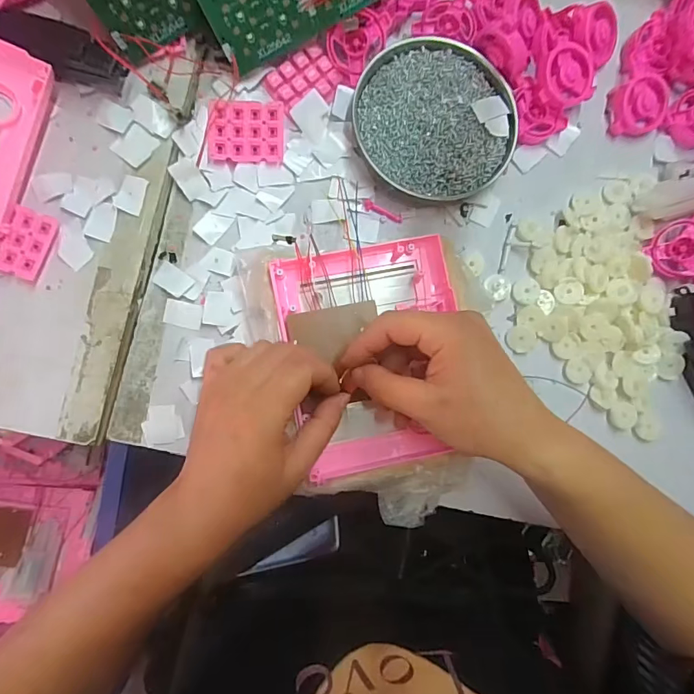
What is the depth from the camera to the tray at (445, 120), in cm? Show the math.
Edges: (351, 121), (519, 121)
True size across the line of sight ≈ 14.1 cm
Apparent size = 519 - 351 = 168 px
Focal length ≈ 440 px
Depth = focal length × true size / apparent size = 440 × 14.1 / 168 = 36.9 cm
